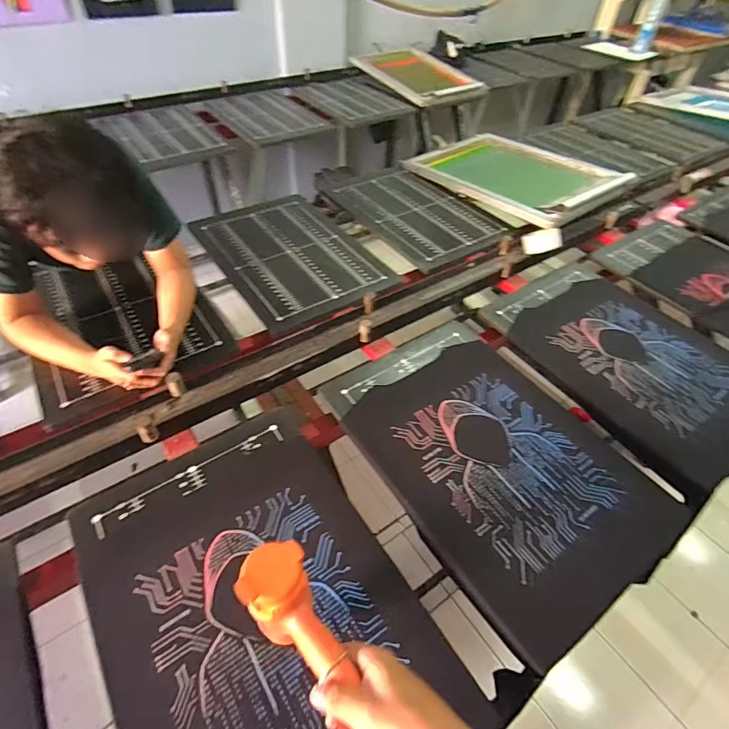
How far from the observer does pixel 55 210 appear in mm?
729

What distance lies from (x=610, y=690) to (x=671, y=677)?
0.25 m

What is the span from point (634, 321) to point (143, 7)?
8.490 feet

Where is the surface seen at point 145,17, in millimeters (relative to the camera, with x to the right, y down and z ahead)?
(-1084, -1717, 2110)

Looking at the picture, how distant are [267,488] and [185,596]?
7.75 inches

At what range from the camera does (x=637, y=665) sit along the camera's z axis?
4.694 ft

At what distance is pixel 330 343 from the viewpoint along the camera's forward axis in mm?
988

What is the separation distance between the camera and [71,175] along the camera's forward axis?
722mm

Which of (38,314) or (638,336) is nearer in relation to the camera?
(38,314)

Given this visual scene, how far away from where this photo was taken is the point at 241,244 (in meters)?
1.27

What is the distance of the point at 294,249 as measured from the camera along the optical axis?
1.30m

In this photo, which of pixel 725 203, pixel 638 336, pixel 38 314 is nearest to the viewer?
pixel 38 314

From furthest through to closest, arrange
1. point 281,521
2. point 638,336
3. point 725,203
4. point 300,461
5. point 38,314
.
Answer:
point 725,203
point 638,336
point 38,314
point 300,461
point 281,521

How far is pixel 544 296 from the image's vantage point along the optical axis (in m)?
1.19

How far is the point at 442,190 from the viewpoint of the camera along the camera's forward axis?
1.59 metres

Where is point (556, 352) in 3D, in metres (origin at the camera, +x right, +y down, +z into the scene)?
(0.474, -0.031, 1.055)

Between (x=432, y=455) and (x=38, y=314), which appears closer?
(x=432, y=455)

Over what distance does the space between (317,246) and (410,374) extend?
588 mm

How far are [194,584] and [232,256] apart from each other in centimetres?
94.6

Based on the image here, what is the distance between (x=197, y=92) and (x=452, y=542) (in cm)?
270.8

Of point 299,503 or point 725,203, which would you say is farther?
point 725,203

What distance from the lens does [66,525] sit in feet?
2.33

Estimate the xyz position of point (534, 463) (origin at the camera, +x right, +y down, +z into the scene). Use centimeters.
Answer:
(32.3, 18.8, 81.2)
